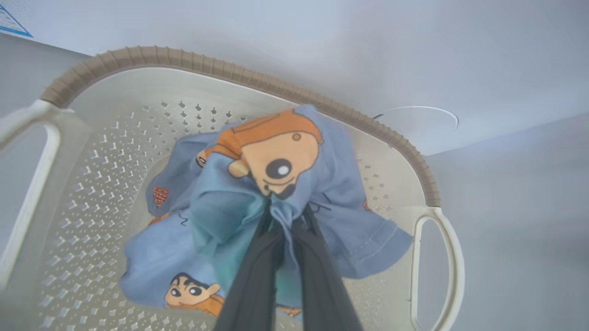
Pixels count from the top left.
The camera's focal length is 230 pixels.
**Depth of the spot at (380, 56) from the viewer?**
17.4 centimetres

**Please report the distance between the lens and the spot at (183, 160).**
20.5 centimetres

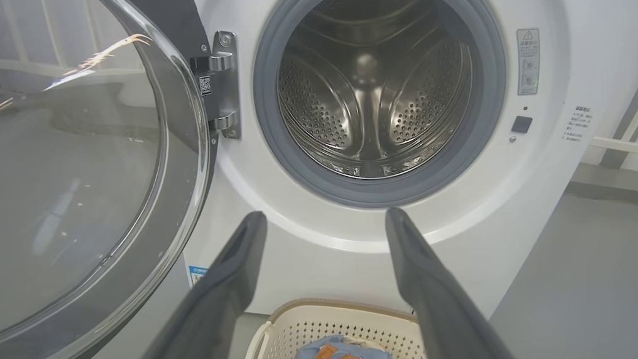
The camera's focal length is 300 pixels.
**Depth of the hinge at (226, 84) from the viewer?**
36.7 centimetres

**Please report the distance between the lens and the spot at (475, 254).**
47.5 centimetres

